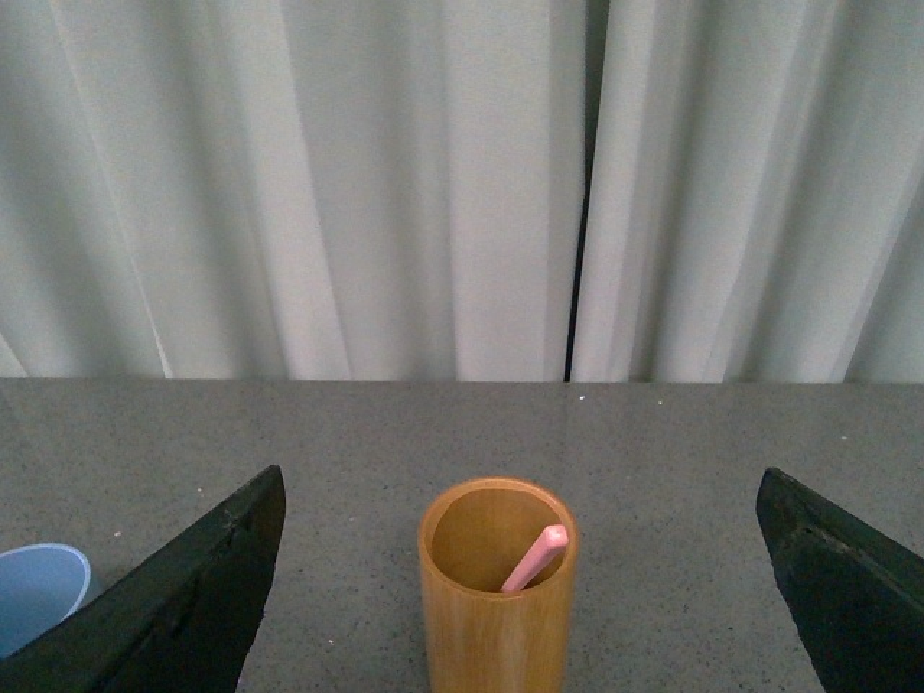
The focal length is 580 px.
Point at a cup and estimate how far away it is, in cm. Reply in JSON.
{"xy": [493, 641], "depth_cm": 26.6}
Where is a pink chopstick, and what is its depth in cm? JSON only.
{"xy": [550, 545], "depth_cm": 19.6}
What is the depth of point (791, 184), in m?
0.566
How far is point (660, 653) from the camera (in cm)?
36.7
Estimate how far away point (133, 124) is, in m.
0.517
